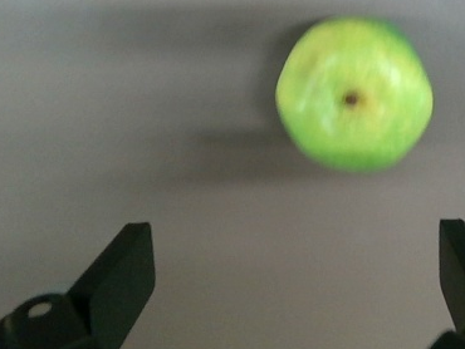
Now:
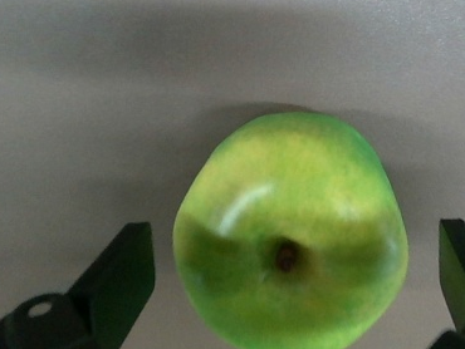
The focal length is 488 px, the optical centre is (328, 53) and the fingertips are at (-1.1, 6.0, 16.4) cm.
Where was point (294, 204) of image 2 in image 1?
[353, 62]
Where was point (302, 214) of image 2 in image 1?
[359, 68]
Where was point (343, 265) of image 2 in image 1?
[388, 100]
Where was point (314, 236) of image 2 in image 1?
[368, 82]
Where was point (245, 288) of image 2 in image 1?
[329, 116]
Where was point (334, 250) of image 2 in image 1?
[381, 90]
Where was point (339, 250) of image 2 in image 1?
[385, 90]
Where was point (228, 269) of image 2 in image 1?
[317, 105]
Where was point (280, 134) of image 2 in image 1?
[340, 21]
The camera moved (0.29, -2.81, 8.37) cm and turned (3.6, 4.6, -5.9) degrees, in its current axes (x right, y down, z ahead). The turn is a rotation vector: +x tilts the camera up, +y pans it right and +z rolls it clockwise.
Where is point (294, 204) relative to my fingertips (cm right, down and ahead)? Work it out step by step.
In image 1: (353, 62)
Lens distortion: small
Without the rotation = (353, 62) rotated by (-3.6, -4.6, 5.9) degrees = (311, 93)
Shift in y = 93 - 204 = -111 px
Pixels from centre = 93 - 53 = 40 px
Depth = (focal length · move down - pixels from centre · move ahead) / shift = (488 · (-2.81) - 40 · 8.37) / (-111) = (-1371.28 - 334.8) / (-111) = -1706.08 / (-111) = 15.4 cm
Right of the camera = (x - centre x) · depth / focal length = (294 - 328) · 15.4 / 488 = -1.1 cm
Down from the camera = (y - centre y) · depth / focal length = (204 - 53) · 15.4 / 488 = 4.8 cm
Offset = (right, down, depth) - fingertips = (-1.1, 4.8, 15.4) - (-1.1, 6.0, 16.4) = (0.0, -1.2, -1.0) cm
Between the fingers? maybe
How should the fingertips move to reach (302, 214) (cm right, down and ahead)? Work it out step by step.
In image 1: (359, 68)
Lens distortion: small
Without the rotation = (359, 68) rotated by (-3.6, -4.6, 5.9) degrees = (317, 100)
Shift in y = 100 - 214 = -114 px
Pixels from centre = 100 - 53 = 47 px
Depth = (focal length · move down - pixels from centre · move ahead) / shift = (488 · (-2.81) - 47 · 8.37) / (-114) = (-1371.28 - 393.39) / (-114) = -1764.67 / (-114) = 15.5 cm
Right of the camera = (x - centre x) · depth / focal length = (302 - 328) · 15.5 / 488 = -0.8 cm
Down from the camera = (y - centre y) · depth / focal length = (214 - 53) · 15.5 / 488 = 5.1 cm
Offset = (right, down, depth) - fingertips = (-0.8, 5.1, 15.5) - (-1.1, 6.0, 16.4) = (0.3, -0.9, -0.9) cm
Between the fingers? yes
